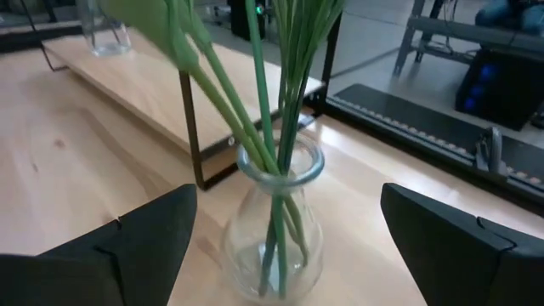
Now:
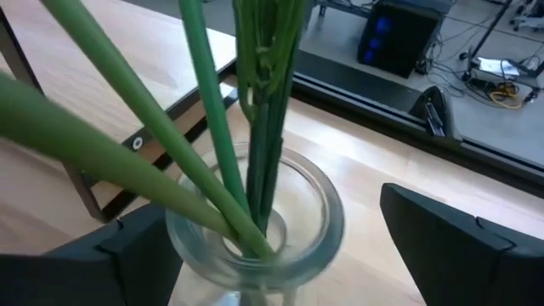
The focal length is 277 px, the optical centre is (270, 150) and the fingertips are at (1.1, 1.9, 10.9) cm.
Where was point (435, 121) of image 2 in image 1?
[484, 157]
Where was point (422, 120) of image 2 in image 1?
[472, 156]
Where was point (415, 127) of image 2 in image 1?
[463, 162]
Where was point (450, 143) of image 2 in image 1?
[496, 178]
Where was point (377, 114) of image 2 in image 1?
[431, 149]
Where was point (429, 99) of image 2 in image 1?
[484, 138]
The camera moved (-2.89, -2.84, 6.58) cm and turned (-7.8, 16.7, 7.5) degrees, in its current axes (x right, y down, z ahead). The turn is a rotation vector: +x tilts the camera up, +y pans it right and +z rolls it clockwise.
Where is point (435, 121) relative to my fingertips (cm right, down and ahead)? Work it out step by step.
Match in image 1: (484, 157)
Lens distortion: small
Corrected for the turn = (484, 157) rotated by (7.8, -16.7, -7.5) degrees = (375, 102)
Disparity in x = 375 - 435 = -60 px
Pixels from centre = 375 - 270 = 105 px
Depth = (focal length * move right - pixels from centre * move ahead) / disparity = (277 * (-2.89) - 105 * 6.58) / (-60) = (-800.53 - 690.9) / (-60) = -1491.43 / (-60) = 24.9 cm
Right of the camera ≈ 15.1 cm
Down from the camera ≈ -2.7 cm
From the fingertips = (right, down, depth) - fingertips = (15.1, -2.7, 24.9) - (1.1, 1.9, 10.9) = (14.0, -4.6, 14.0) cm
Would closing now pinch that exact spot? no
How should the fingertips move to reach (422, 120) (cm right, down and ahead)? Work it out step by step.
Match in image 1: (472, 156)
Lens distortion: small
Corrected for the turn = (472, 156) rotated by (7.8, -16.7, -7.5) degrees = (366, 102)
Disparity in x = 366 - 422 = -56 px
Pixels from centre = 366 - 270 = 96 px
Depth = (focal length * move right - pixels from centre * move ahead) / disparity = (277 * (-2.89) - 96 * 6.58) / (-56) = (-800.53 - 631.68) / (-56) = -1432.21 / (-56) = 25.6 cm
Right of the camera = (x - centre x) * depth / focal length = (422 - 270) * 25.6 / 277 = 14.0 cm
Down from the camera = (y - centre y) * depth / focal length = (120 - 150) * 25.6 / 277 = -2.8 cm
From the fingertips = (right, down, depth) - fingertips = (14.0, -2.8, 25.6) - (1.1, 1.9, 10.9) = (12.9, -4.7, 14.7) cm
Would closing now pinch that exact spot? no
